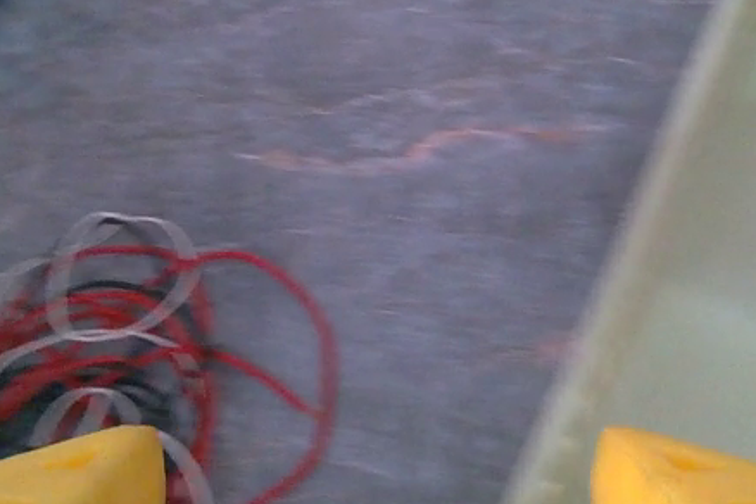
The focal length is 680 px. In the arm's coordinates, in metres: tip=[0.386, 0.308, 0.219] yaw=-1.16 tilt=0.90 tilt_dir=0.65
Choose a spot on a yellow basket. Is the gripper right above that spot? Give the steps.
Yellow basket: at (751, 330)
Spot straight below the gripper: (516, 487)
Error right in the image ~ 0.096 m
Error up in the image ~ 0.056 m
Image right, in the arm's axes = (cos(yaw), sin(yaw)) = (cos(-1.16), sin(-1.16)) = (0.399, -0.917)
Image up, in the arm's axes = (-sin(yaw), cos(yaw)) = (0.917, 0.399)
Move = error right * image right + error up * image up = 0.096 * (0.399, -0.917) + 0.056 * (0.917, 0.399) = (0.090, -0.066) m
Target = tip + move = (0.386, 0.308) + (0.090, -0.066) = (0.476, 0.242) m
Length of the move = sqrt(0.090**2 + (-0.066)**2) = 0.112 m
Lined up (within 0.02 m)? 0.112 >= 0.02, so no
